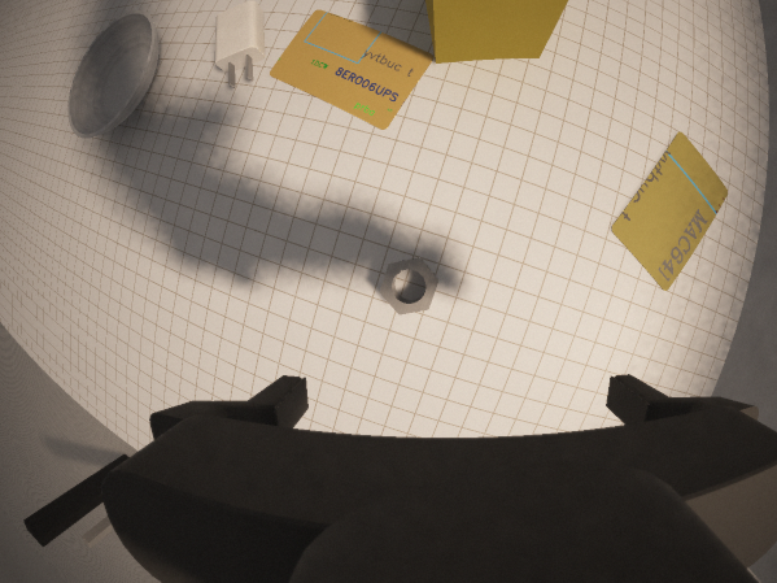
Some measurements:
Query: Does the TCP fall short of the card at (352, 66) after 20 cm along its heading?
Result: No.
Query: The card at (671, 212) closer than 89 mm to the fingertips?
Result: No.
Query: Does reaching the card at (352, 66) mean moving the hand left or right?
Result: Left!
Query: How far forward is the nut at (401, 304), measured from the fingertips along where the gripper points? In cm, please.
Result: Approx. 7.0 cm.
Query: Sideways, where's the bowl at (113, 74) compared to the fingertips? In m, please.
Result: 0.262 m left, roughly.
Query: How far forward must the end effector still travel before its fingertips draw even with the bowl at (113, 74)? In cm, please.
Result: 8.6 cm ahead.
